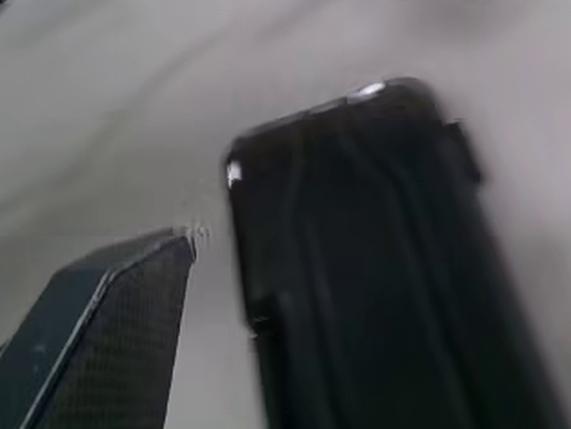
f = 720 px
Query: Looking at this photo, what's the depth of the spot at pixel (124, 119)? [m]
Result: 0.302
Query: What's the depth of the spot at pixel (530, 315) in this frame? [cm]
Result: 19.1
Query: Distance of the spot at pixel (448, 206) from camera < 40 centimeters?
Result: yes
